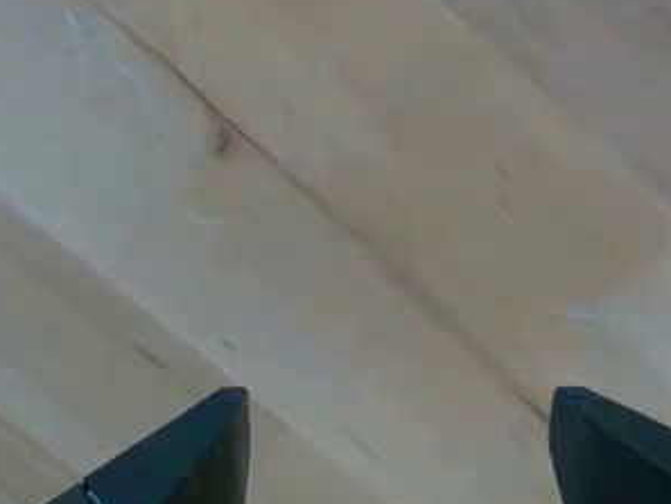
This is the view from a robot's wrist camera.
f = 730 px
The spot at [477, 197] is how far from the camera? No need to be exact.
About 153 millimetres.
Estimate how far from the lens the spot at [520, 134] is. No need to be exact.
About 150 millimetres.
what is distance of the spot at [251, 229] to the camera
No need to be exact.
About 159 millimetres.
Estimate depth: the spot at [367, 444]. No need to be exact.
About 165 millimetres.
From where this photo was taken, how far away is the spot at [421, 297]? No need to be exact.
About 158 millimetres.
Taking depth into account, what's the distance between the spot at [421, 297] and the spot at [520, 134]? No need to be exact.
About 39 millimetres.
